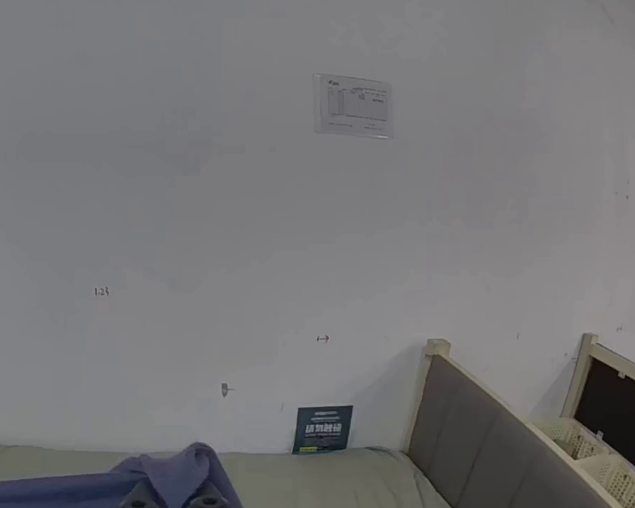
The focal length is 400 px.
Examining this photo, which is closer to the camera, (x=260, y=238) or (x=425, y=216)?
(x=260, y=238)

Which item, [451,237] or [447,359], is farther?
[451,237]

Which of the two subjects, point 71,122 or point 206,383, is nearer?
point 71,122

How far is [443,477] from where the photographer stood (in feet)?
3.04

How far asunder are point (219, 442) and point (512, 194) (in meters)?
1.22

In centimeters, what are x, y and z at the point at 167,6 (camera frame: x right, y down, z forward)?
(-33.3, -66.9, 89.6)

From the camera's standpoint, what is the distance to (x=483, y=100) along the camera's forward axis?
1198mm

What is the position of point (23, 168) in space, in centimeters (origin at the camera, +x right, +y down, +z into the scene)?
(-73.5, -25.4, 83.3)

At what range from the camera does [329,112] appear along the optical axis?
1.06 m

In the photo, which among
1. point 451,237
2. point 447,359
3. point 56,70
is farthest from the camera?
point 451,237

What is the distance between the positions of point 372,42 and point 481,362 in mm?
1045

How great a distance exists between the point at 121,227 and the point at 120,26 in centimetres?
54.7

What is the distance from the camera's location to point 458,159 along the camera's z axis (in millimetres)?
1191

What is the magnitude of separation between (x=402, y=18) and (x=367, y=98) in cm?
30.1

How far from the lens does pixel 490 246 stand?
4.144 ft

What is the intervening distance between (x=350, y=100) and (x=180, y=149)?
474 millimetres

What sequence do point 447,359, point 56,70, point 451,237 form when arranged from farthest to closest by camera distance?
point 451,237 > point 447,359 > point 56,70

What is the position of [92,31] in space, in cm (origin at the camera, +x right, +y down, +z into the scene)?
(-52.6, -61.4, 84.5)

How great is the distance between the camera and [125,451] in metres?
1.00

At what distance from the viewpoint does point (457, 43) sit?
1.15m

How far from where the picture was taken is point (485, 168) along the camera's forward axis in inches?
48.16

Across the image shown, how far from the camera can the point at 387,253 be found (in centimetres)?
115.7

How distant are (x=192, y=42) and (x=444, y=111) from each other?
727 mm
